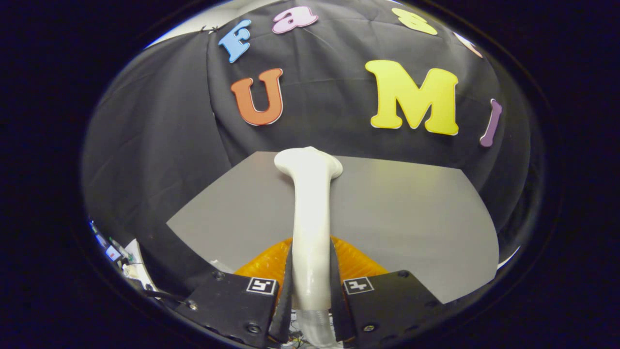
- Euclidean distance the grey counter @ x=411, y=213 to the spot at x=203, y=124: 91 cm.
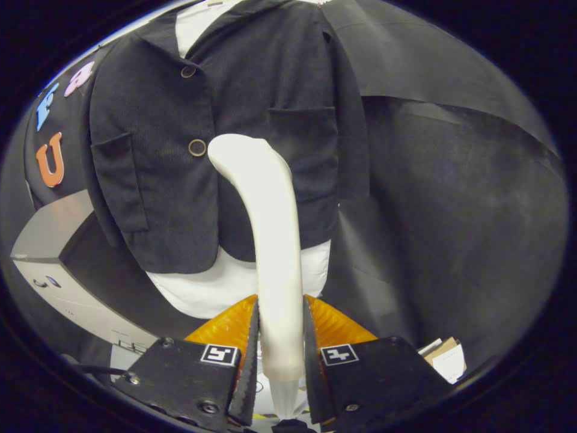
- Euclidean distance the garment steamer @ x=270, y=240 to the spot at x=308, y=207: 13 cm.
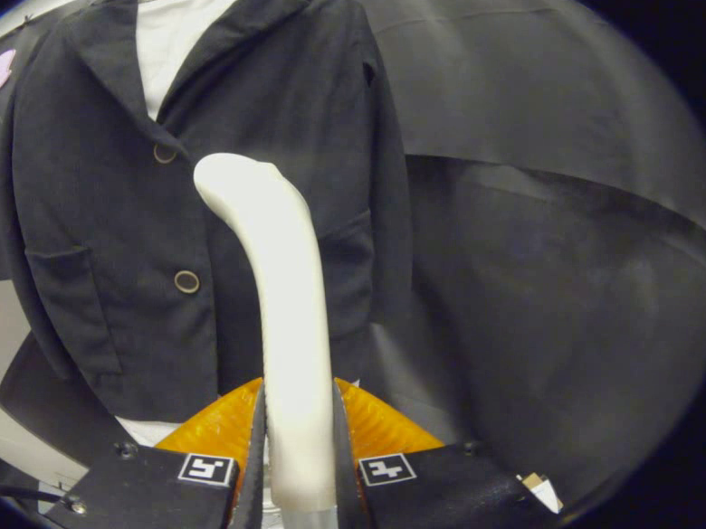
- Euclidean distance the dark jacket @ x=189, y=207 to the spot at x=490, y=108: 50 cm.
